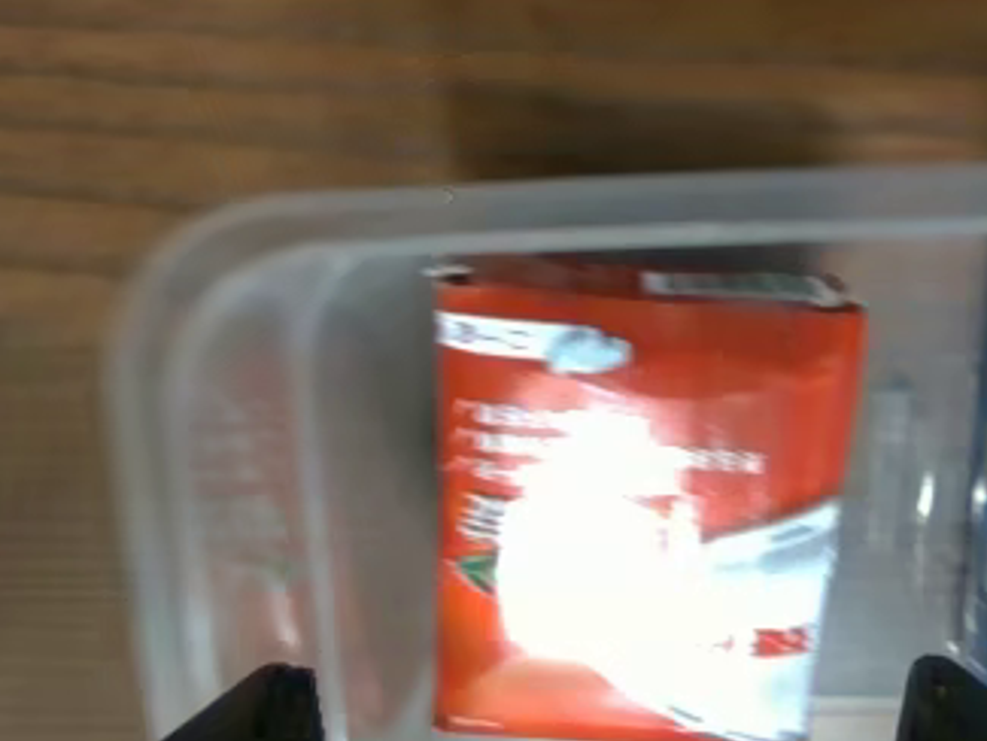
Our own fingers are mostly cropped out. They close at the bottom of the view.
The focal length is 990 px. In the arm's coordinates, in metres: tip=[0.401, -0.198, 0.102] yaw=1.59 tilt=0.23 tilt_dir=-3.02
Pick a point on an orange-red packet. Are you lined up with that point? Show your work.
Orange-red packet: pixel (648, 387)
Going straight down, the gripper lands at: (589, 473)
Offset right in the picture ≈ 0.009 m
Offset up in the picture ≈ 0.015 m
Picture right, in the arm's axes = (cos(yaw), sin(yaw)) = (cos(1.59), sin(1.59)) = (-0.019, 1.000)
Picture up, in the arm's axes = (-sin(yaw), cos(yaw)) = (-1.000, -0.019)
Move = offset right * picture right + offset up * picture up = 0.009 * (-0.019, 1.000) + 0.015 * (-1.000, -0.019) = (-0.015, 0.009) m
Target = tip + move = (0.401, -0.198) + (-0.015, 0.009) = (0.386, -0.189) m
Length of the move = sqrt((-0.015)^2 + 0.009^2) = 0.017 m
Lined up (within 0.02 m)? 0.017 < 0.02, so yes
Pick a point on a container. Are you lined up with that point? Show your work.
Container: pixel (268, 356)
Going straight down, the gripper lands at: (589, 473)
Offset right in the picture ≈ -0.067 m
Offset up in the picture ≈ 0.009 m
Picture right, in the arm's axes = (cos(yaw), sin(yaw)) = (cos(1.59), sin(1.59)) = (-0.019, 1.000)
Picture up, in the arm's axes = (-sin(yaw), cos(yaw)) = (-1.000, -0.019)
Move = offset right * picture right + offset up * picture up = -0.067 * (-0.019, 1.000) + 0.009 * (-1.000, -0.019) = (-0.008, -0.067) m
Target = tip + move = (0.401, -0.198) + (-0.008, -0.067) = (0.393, -0.265) m
Length of the move = sqrt((-0.008)^2 + (-0.067)^2) = 0.067 m
Lined up (within 0.02 m)? 0.067 >= 0.02, so no
